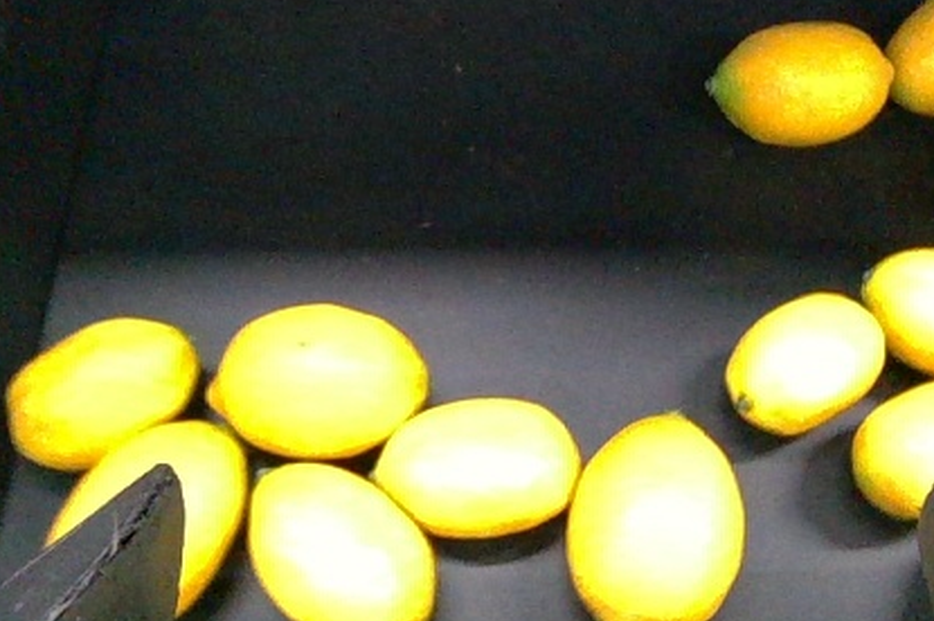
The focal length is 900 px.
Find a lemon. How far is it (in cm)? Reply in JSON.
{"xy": [656, 525], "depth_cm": 33.3}
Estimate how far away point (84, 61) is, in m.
0.48
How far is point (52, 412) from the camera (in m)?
0.37
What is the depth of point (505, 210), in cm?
45.8
